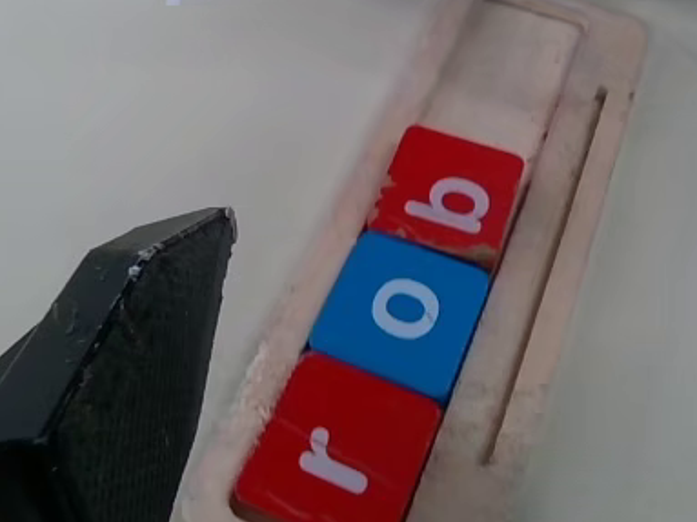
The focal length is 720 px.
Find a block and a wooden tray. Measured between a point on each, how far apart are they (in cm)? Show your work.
Block: pixel (328, 479), depth ≈ 13.5 cm
Wooden tray: pixel (521, 71), depth ≈ 20.4 cm
Gap in the image plane ≈ 9.9 cm
Depth gap = 20.4 - 13.5 = 6.9 cm
Straight-line distance = sqrt(gap in the image plane^2 + depth gap^2) = sqrt(9.9^2 + 6.9^2) = 12.1 cm
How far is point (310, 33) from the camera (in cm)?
21.2
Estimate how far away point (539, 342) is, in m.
0.159
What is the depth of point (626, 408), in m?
0.153
